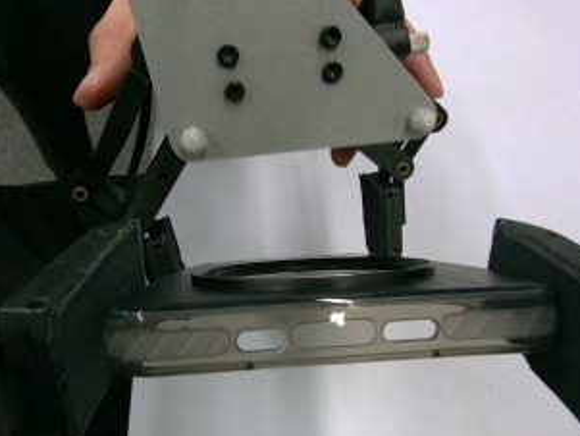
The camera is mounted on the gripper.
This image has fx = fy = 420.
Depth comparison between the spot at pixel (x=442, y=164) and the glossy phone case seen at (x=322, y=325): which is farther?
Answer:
spot at pixel (x=442, y=164)
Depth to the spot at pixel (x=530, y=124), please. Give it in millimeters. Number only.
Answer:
321
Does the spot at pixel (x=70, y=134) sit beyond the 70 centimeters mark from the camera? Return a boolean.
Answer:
false
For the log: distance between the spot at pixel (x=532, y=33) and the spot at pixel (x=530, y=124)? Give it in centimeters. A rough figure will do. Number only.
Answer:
11
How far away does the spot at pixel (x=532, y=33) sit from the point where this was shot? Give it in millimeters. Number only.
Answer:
369
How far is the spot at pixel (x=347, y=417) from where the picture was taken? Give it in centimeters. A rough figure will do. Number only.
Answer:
22
